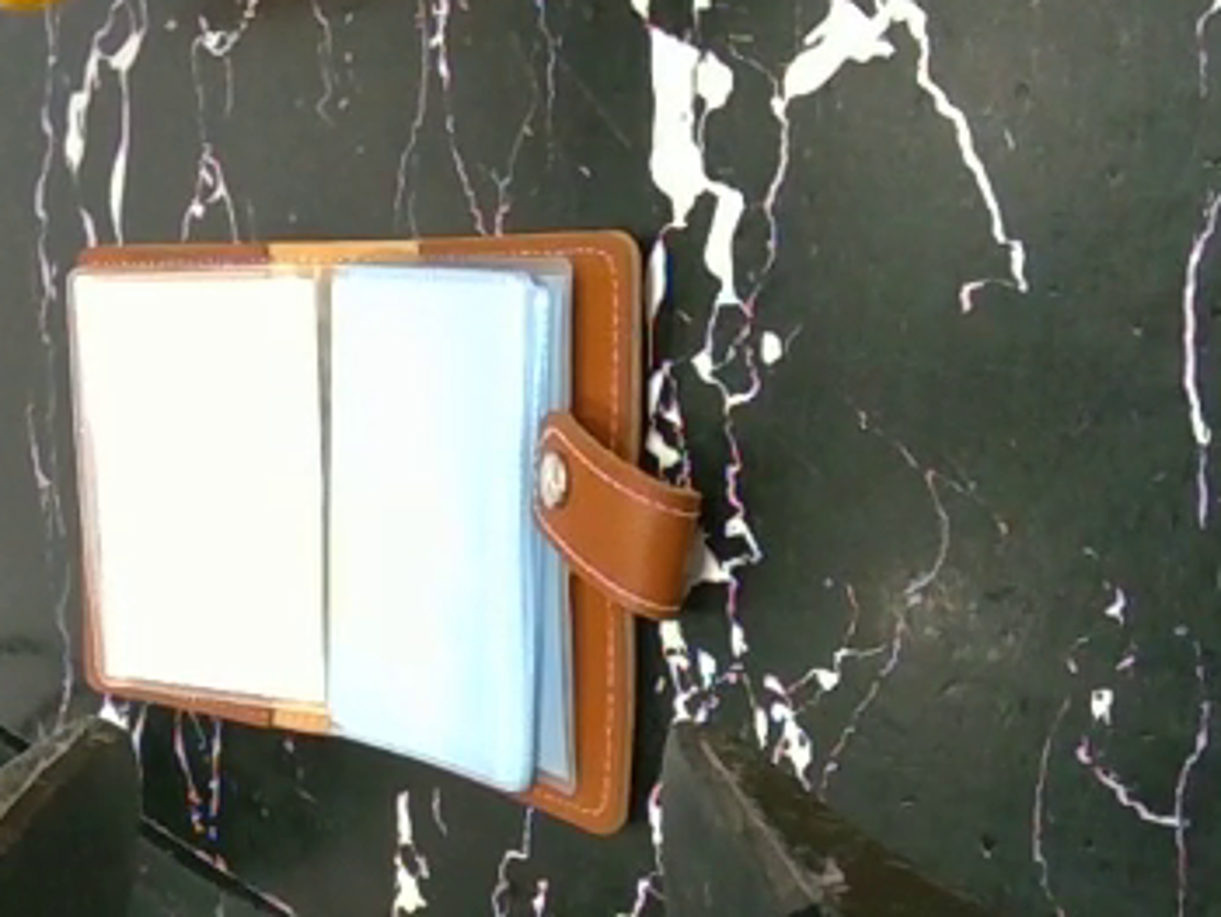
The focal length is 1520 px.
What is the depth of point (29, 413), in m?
0.449
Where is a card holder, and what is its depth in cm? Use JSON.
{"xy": [612, 517], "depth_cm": 24.4}
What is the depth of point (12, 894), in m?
0.107
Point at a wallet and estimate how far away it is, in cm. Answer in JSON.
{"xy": [385, 542], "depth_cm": 29.6}
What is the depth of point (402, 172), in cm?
30.0
